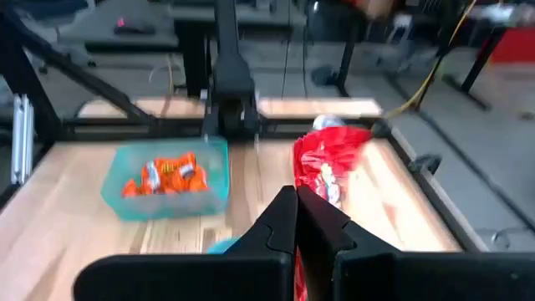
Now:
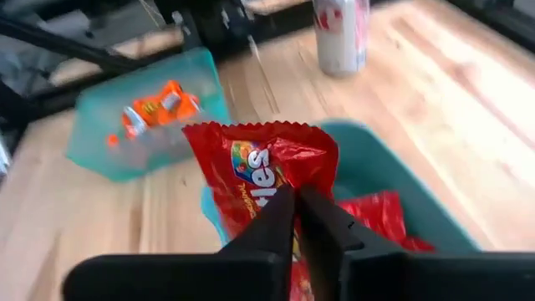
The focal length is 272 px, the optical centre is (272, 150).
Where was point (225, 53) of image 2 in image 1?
[233, 139]
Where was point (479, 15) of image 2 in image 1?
[413, 173]
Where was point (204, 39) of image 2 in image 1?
[223, 127]
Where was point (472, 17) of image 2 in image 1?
[409, 172]
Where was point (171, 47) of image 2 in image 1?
[192, 118]
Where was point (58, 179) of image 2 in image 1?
[71, 202]
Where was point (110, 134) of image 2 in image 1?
[130, 178]
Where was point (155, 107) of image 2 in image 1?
[172, 169]
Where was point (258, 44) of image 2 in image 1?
[260, 141]
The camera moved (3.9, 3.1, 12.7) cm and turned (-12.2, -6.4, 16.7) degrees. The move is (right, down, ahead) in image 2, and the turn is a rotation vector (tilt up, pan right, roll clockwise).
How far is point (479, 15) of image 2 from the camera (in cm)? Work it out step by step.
Same point in image 1: (413, 173)
Lens distortion: small
With the camera's turn undone = (413, 173) rotated by (12.2, 6.4, -16.7) degrees = (449, 65)
Disparity in y = 65 - 15 = 50 px
Pixels from centre = 65 - 150 = -85 px
Depth = (focal length * move down - pixels from centre * move ahead) / disparity = (272 * 3.1 - (-85) * 12.7) / 50 = (843.2 - (-1079.5)) / 50 = 1922.7 / 50 = 38.5 cm
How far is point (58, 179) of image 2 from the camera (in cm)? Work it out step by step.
Same point in image 1: (71, 202)
Lens distortion: small
With the camera's turn undone = (71, 202) rotated by (12.2, 6.4, -16.7) degrees = (133, 188)
Disparity in x = 133 - 58 = 75 px
Pixels from centre = 133 - 272 = -139 px
Depth = (focal length * move right - pixels from centre * move ahead) / disparity = (272 * 3.9 - (-139) * 12.7) / 75 = (1060.8 - (-1765.3)) / 75 = 2826.1 / 75 = 37.7 cm
